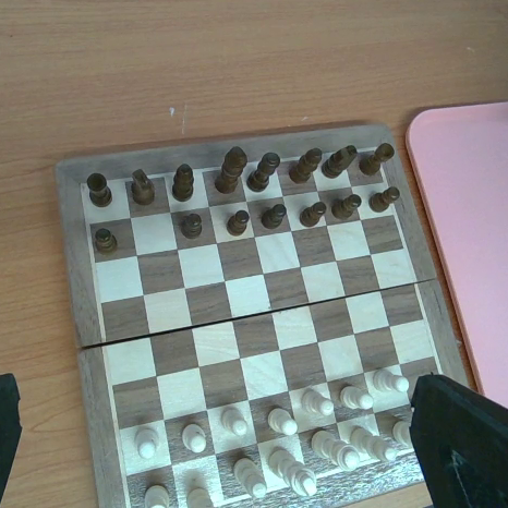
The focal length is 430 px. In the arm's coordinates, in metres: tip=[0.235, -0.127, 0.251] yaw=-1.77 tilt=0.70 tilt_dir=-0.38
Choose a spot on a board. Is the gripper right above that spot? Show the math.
Board: pixel (218, 319)
Going straight down, the gripper lands at: (170, 372)
Error right in the picture ≈ 0.034 m
Error up in the picture ≈ 0.038 m
Picture right, in the arm's axes = (cos(yaw), sin(yaw)) = (cos(-1.77), sin(-1.77)) = (-0.198, -0.980)
Picture up, in the arm's axes = (-sin(yaw), cos(yaw)) = (0.980, -0.198)
Move = error right × picture right + error up × picture up = 0.034 × (-0.198, -0.980) + 0.038 × (0.980, -0.198) = (0.031, -0.041) m
Target = tip + move = (0.235, -0.127) + (0.031, -0.041) = (0.266, -0.168) m
Length of the move = √(0.031² + (-0.041)²) = 0.051 m
Lined up (within 0.02 m)? 0.051 ≥ 0.02, so no
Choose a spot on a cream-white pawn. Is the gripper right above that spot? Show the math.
Cream-white pawn: pixel (327, 447)
Going straight down, the gripper lands at: (170, 372)
Error right in the picture ≈ 0.105 m
Error up in the picture ≈ -0.048 m
Picture right, in the arm's axes = (cos(yaw), sin(yaw)) = (cos(-1.77), sin(-1.77)) = (-0.198, -0.980)
Picture up, in the arm's axes = (-sin(yaw), cos(yaw)) = (0.980, -0.198)
Move = error right × picture right + error up × picture up = 0.105 × (-0.198, -0.980) + (-0.048) × (0.980, -0.198) = (-0.068, -0.093) m
Target = tip + move = (0.235, -0.127) + (-0.068, -0.093) = (0.167, -0.220) m
Length of the move = √((-0.068)² + (-0.093)²) = 0.115 m
Lined up (within 0.02 m)? 0.115 ≥ 0.02, so no
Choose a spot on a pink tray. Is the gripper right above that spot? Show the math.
Pink tray: pixel (490, 161)
Going straight down, the gripper lands at: (170, 372)
Error right in the picture ≈ 0.306 m
Error up in the picture ≈ 0.194 m
Picture right, in the arm's axes = (cos(yaw), sin(yaw)) = (cos(-1.77), sin(-1.77)) = (-0.198, -0.980)
Picture up, in the arm's axes = (-sin(yaw), cos(yaw)) = (0.980, -0.198)
Move = error right × picture right + error up × picture up = 0.306 × (-0.198, -0.980) + 0.194 × (0.980, -0.198) = (0.130, -0.338) m
Target = tip + move = (0.235, -0.127) + (0.130, -0.338) = (0.365, -0.465) m
Length of the move = √(0.130² + (-0.338)²) = 0.362 m
Lined up (within 0.02 m)? 0.362 ≥ 0.02, so no
